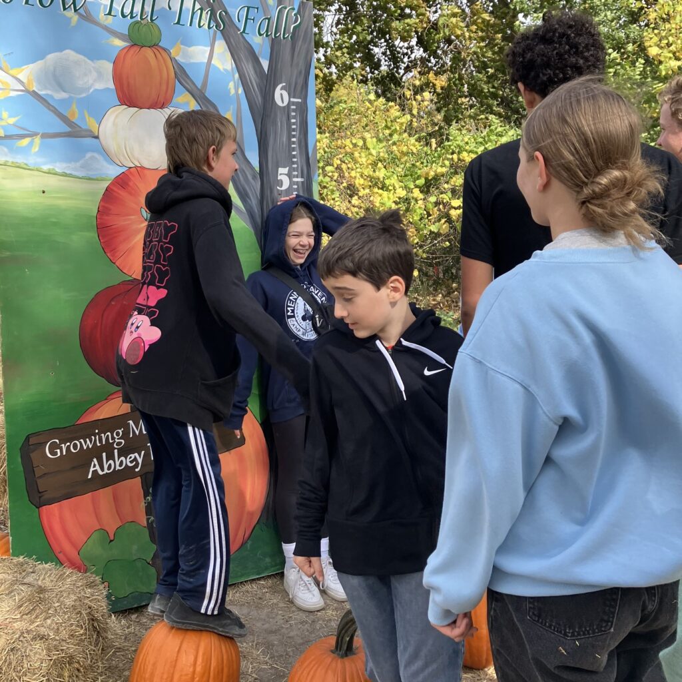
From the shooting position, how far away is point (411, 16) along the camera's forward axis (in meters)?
12.7

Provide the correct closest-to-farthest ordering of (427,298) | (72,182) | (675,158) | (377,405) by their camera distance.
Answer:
(377,405)
(675,158)
(72,182)
(427,298)

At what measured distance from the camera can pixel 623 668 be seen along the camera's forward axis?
1.48 m

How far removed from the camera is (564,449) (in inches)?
50.0

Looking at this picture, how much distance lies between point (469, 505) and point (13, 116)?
2595 mm

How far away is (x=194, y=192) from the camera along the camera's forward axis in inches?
99.5

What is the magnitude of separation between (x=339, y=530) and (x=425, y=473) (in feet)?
0.91

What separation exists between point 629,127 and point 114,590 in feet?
9.77

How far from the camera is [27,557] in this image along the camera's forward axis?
315 centimetres

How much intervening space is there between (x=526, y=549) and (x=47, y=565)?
221 cm

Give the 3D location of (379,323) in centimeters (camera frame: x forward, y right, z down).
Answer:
(197, 10, -5)

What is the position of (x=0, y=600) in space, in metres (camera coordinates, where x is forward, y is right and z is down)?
(2.57, -1.18, 0.90)

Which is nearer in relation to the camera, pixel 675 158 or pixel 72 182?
pixel 675 158

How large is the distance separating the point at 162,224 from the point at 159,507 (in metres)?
1.07

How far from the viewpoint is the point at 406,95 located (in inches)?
474

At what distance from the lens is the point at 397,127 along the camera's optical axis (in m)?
9.79

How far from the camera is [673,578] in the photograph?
128 cm

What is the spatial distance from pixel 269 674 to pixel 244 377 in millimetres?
1312

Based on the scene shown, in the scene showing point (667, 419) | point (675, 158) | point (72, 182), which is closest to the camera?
point (667, 419)

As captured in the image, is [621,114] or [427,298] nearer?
[621,114]

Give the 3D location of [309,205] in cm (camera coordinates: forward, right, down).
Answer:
(363, -15, -66)

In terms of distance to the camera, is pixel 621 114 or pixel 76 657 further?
pixel 76 657

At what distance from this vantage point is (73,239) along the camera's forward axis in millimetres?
3176
